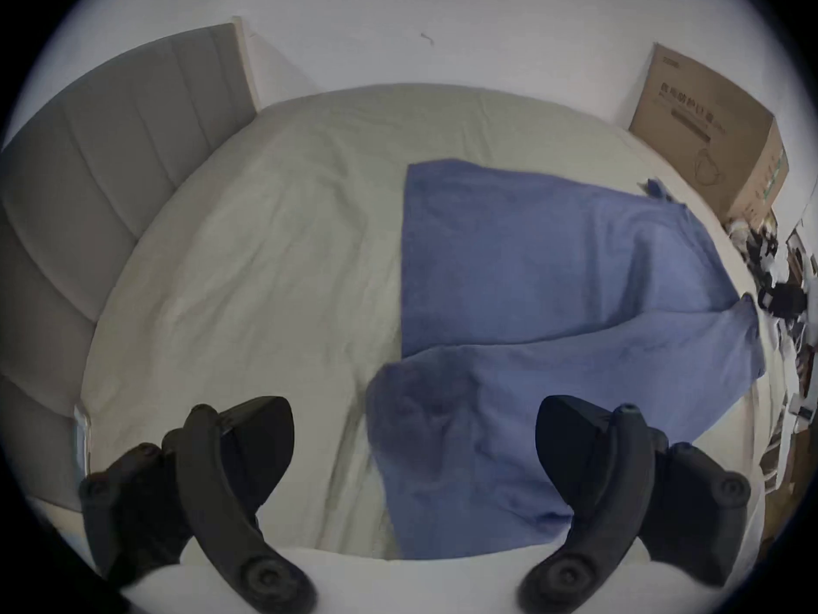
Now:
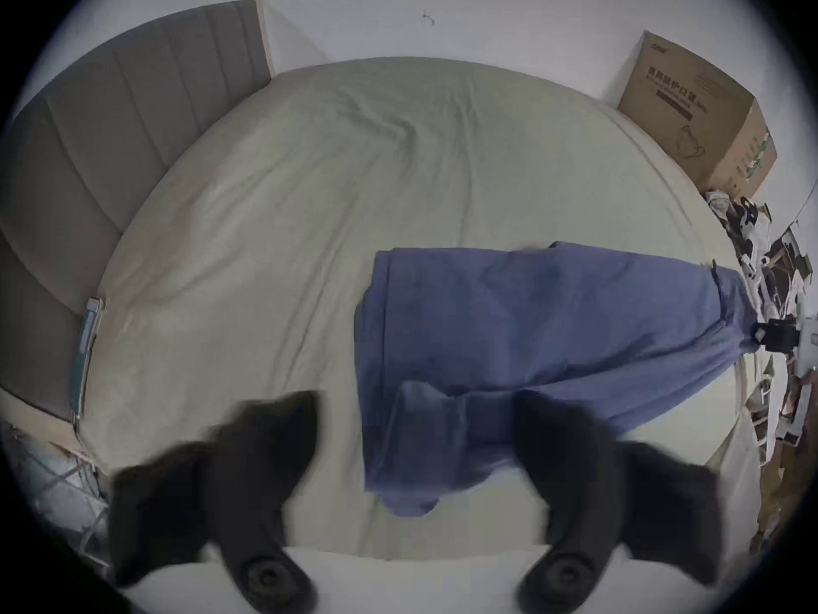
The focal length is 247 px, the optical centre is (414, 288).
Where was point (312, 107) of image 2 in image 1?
[288, 167]
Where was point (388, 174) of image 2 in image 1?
[385, 318]
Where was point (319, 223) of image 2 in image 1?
[296, 411]
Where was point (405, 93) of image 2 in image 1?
[404, 142]
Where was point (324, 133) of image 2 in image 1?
[298, 220]
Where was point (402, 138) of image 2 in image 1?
[403, 234]
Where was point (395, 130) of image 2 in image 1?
[392, 216]
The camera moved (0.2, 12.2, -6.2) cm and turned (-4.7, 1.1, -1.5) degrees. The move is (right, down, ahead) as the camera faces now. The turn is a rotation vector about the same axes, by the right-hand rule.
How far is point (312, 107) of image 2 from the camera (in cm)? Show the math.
In image 1: (288, 167)
Lens distortion: too large to triangulate
Depth ~ 34.1 cm
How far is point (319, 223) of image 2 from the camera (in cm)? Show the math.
In image 1: (296, 411)
Lens distortion: too large to triangulate
Depth ~ 20.0 cm
